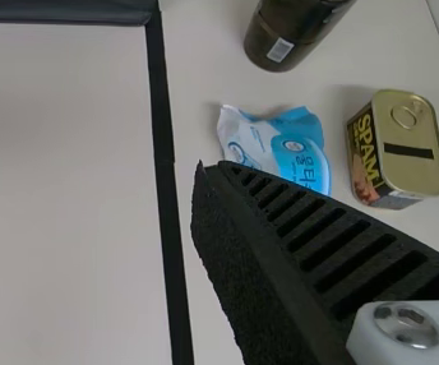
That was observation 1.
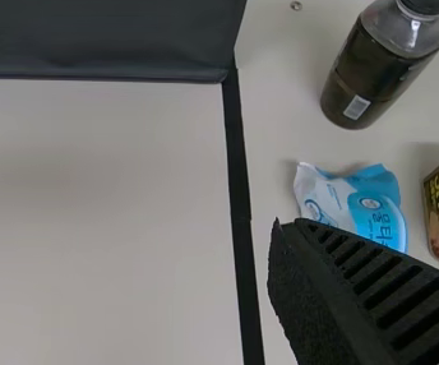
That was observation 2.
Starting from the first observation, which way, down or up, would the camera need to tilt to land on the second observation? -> up
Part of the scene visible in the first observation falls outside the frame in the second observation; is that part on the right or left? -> right
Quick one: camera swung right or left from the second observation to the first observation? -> right
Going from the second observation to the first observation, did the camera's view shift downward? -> yes
